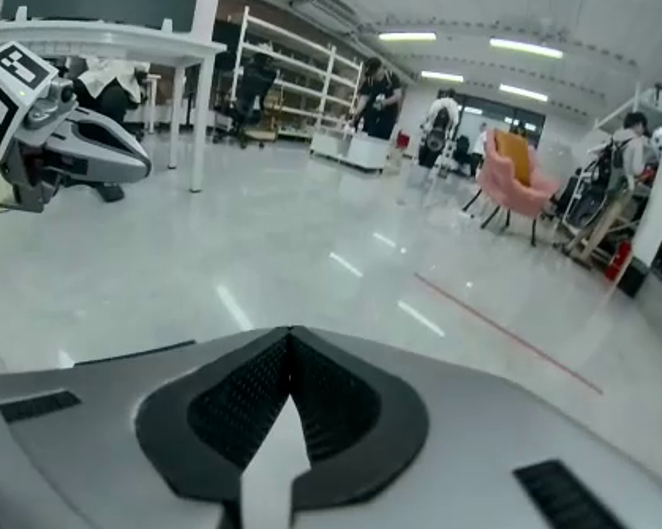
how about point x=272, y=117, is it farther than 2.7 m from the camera Yep
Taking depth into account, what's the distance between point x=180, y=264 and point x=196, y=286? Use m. 0.11
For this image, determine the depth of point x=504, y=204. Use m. 1.83
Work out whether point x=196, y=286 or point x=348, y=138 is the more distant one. point x=348, y=138
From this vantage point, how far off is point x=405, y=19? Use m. 2.94
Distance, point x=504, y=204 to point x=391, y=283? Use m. 1.67
